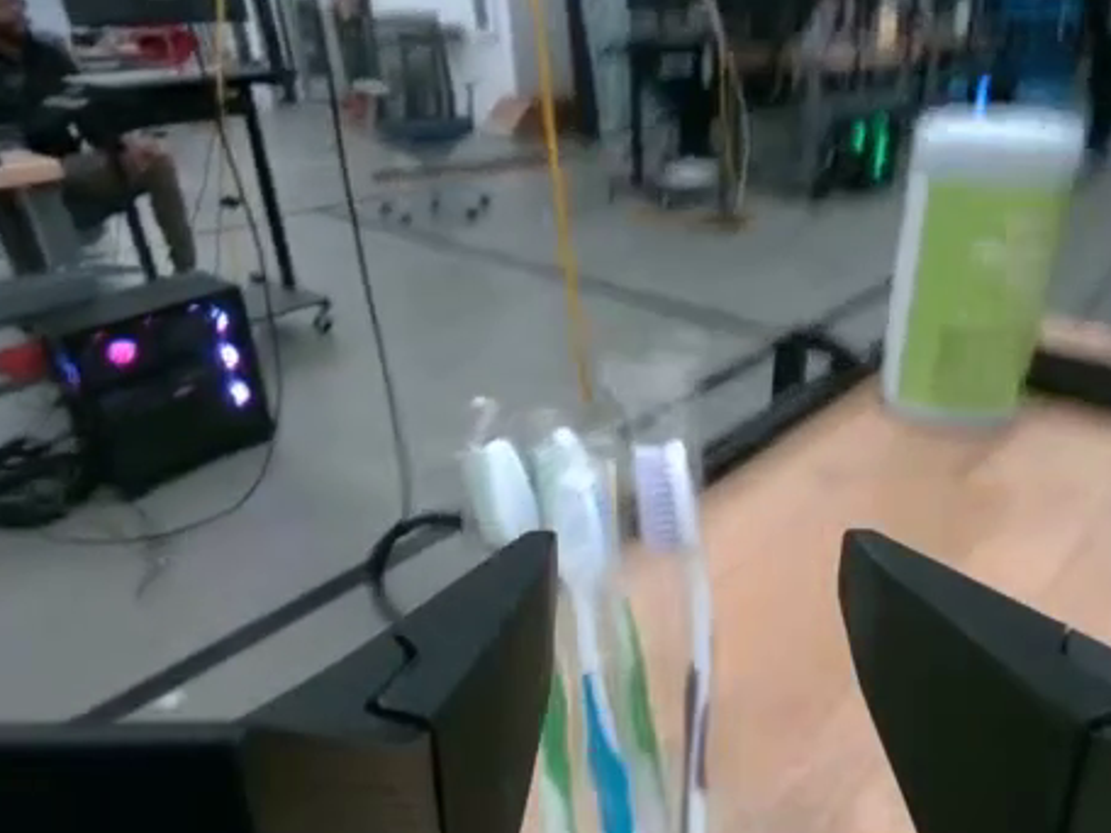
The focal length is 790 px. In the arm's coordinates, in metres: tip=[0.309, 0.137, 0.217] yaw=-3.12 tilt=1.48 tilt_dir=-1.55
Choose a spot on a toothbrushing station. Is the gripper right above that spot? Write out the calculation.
Toothbrushing station: at (615, 558)
Going straight down, the gripper lands: below the image
Offset right in the image ≈ -0.013 m
Offset up in the image ≈ 0.087 m
Image right, in the arm's axes = (cos(yaw), sin(yaw)) = (cos(-3.12), sin(-3.12)) = (-1.000, -0.022)
Image up, in the arm's axes = (-sin(yaw), cos(yaw)) = (0.022, -1.000)
Move = offset right × image right + offset up × image up = -0.013 × (-1.000, -0.022) + 0.087 × (0.022, -1.000) = (0.015, -0.087) m
Target = tip + move = (0.309, 0.137) + (0.015, -0.087) = (0.324, 0.050) m
Length of the move = √(0.015² + (-0.087)²) = 0.088 m
Lined up (within 0.02 m)? 0.088 ≥ 0.02, so no
